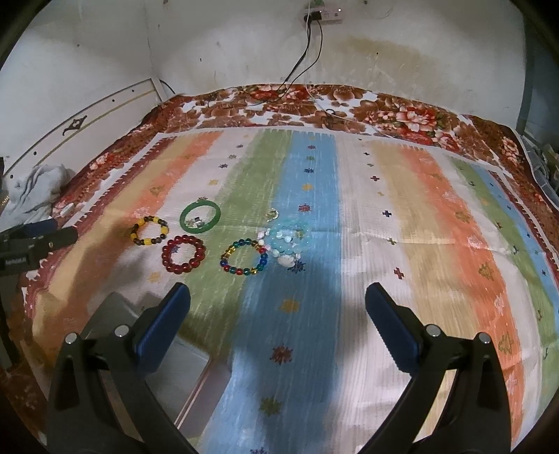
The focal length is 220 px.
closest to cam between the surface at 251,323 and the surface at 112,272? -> The surface at 251,323
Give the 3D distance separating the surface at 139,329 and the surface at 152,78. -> 142.7 cm
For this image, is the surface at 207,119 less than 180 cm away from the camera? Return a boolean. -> True
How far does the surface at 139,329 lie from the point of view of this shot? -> 6.3 cm
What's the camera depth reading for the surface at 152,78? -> 88.4 cm
